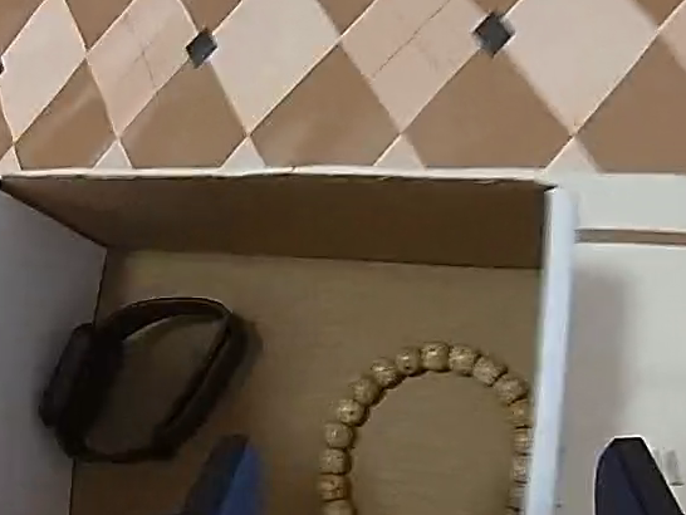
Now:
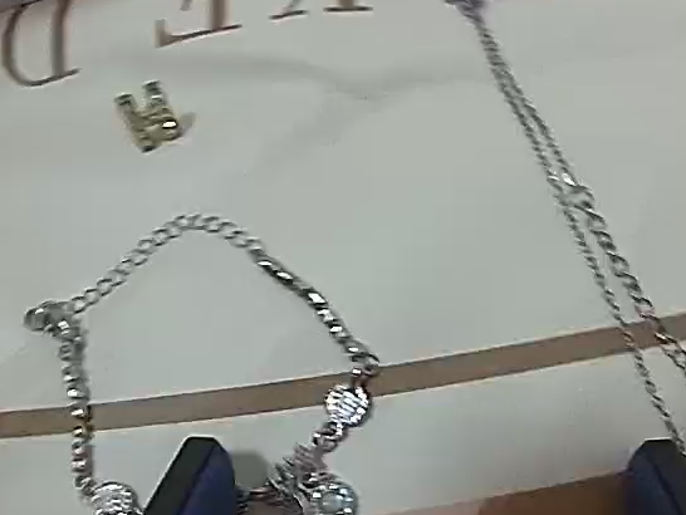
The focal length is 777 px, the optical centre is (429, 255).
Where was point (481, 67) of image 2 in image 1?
out of view
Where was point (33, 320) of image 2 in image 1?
out of view
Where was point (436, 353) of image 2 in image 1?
out of view
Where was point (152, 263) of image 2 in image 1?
out of view
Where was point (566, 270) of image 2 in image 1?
out of view
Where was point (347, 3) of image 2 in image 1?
out of view
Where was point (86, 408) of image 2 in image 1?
out of view
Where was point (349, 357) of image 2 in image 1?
out of view
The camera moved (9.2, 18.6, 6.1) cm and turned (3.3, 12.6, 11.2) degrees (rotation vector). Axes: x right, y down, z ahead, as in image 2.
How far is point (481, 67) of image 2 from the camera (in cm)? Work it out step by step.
In image 1: out of view, so can't triangulate
Depth by eye ≈ 14.8 cm
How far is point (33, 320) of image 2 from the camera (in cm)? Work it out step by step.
In image 1: out of view, so can't triangulate
Depth by eye ≈ 13.4 cm
